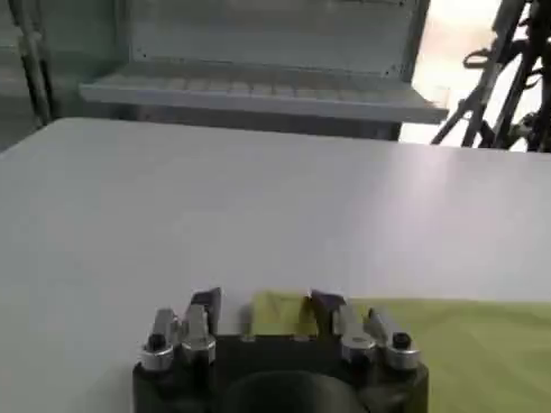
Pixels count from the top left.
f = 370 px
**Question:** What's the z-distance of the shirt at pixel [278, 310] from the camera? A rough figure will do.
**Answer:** 9 in.

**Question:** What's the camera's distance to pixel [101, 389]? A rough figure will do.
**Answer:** 7 in.

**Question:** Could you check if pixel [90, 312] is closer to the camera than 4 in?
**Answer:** No.

